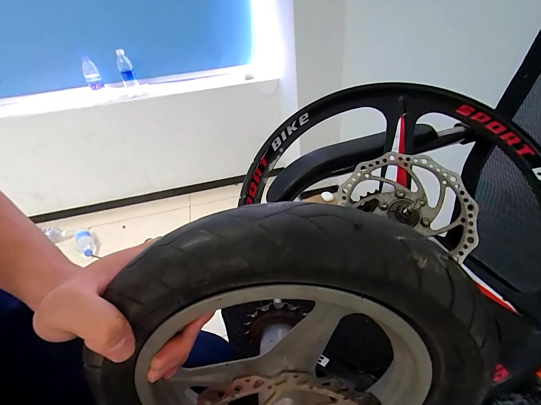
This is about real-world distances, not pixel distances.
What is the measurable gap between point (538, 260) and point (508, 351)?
17.7 cm

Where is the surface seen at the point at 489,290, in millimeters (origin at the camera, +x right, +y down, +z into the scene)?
(255, 103, 332)

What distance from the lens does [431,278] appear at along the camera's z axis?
0.152m

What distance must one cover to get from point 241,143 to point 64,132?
86.9 centimetres

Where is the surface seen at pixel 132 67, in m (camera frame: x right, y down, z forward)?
(-0.656, -0.641, 1.301)

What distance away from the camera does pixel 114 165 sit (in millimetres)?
1458

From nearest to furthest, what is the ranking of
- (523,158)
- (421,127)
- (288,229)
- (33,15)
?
1. (288,229)
2. (523,158)
3. (421,127)
4. (33,15)

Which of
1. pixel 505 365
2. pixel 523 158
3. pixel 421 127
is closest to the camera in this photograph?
pixel 505 365

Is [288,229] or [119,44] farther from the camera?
[119,44]

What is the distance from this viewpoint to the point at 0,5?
121.2cm

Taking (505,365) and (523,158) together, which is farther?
(523,158)

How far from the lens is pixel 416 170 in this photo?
0.339 meters

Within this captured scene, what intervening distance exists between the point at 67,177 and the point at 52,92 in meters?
0.412

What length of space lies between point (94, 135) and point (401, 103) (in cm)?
147.4

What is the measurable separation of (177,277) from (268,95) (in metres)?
1.449

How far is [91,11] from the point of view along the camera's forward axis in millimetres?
1261

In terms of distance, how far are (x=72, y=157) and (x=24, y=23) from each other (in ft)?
2.027

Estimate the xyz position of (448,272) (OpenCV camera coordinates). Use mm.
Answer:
(99, 39, 157)

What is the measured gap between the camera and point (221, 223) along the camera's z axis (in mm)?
153

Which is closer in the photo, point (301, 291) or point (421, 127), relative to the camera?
point (301, 291)

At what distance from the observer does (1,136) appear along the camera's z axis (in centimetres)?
125.2

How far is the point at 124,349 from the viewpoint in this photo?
163mm

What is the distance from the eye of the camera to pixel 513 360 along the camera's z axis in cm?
31.7
